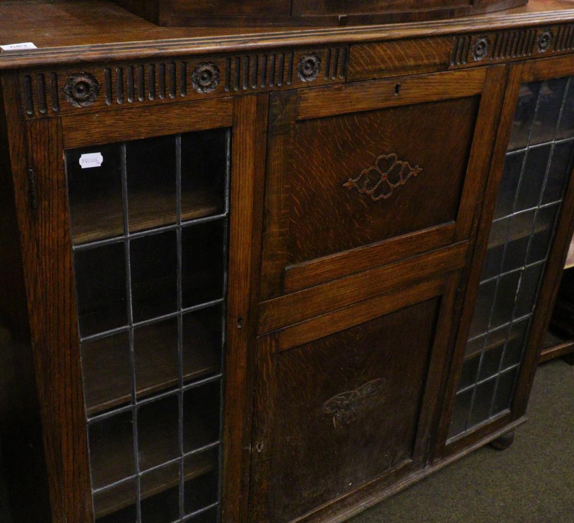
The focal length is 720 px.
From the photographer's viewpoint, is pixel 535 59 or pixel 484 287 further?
pixel 484 287

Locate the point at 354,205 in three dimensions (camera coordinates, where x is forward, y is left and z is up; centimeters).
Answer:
(150, -14, 12)

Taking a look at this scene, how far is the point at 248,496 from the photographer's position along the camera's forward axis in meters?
1.68

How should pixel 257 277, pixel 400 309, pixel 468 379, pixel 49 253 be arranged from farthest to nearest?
pixel 468 379 > pixel 400 309 > pixel 257 277 > pixel 49 253

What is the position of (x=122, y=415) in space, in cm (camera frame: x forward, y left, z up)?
(138, 32, -30)

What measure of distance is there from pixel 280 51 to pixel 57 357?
0.64m

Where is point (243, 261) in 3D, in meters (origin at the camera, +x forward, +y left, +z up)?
(1.37, 0.08, 0.00)

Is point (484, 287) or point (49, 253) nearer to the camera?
point (49, 253)

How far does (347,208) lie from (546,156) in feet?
2.16

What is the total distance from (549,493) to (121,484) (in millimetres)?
1358

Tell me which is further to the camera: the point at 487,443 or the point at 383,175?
the point at 487,443

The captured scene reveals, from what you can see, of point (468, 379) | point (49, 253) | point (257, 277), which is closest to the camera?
point (49, 253)

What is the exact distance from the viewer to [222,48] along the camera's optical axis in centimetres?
114

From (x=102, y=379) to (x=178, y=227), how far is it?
325 millimetres

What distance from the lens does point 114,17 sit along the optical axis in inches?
48.4

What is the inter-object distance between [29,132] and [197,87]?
0.90 ft

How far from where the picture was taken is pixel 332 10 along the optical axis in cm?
130

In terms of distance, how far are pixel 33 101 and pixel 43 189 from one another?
137 millimetres

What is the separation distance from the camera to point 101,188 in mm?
1163

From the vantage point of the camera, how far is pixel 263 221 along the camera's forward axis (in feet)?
4.46

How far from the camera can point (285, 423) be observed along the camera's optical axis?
1.67 metres

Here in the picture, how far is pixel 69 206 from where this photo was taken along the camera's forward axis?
1.13 metres

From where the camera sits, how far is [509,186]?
1.80 metres
